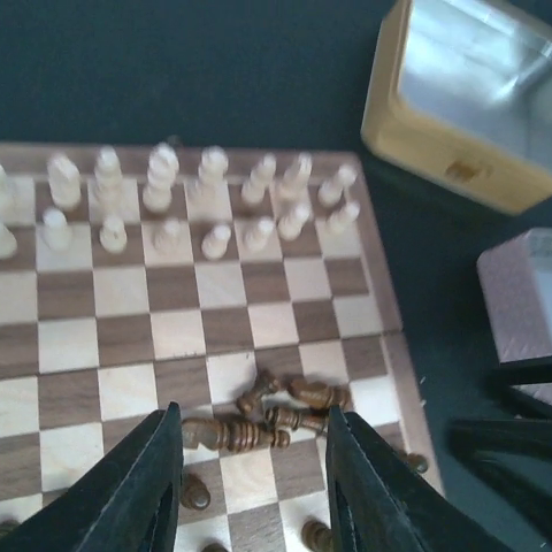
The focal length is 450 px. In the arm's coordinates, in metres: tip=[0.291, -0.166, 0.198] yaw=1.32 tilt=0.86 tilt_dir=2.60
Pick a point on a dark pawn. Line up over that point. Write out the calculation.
Dark pawn: pixel (194, 497)
Where the gripper would land: (161, 442)
Error right in the image ≈ 0.018 m
Error up in the image ≈ -0.027 m
Image right, in the arm's axes = (cos(yaw), sin(yaw)) = (cos(1.32), sin(1.32)) = (0.248, 0.969)
Image up, in the arm's axes = (-sin(yaw), cos(yaw)) = (-0.969, 0.248)
Move = error right · image right + error up · image up = 0.018 · (0.248, 0.969) + (-0.027) · (-0.969, 0.248) = (0.031, 0.011) m
Target = tip + move = (0.291, -0.166) + (0.031, 0.011) = (0.322, -0.155) m
Length of the move = √(0.031² + 0.011²) = 0.033 m
Lined up already (within 0.02 m)? 0.033 ≥ 0.02, so no
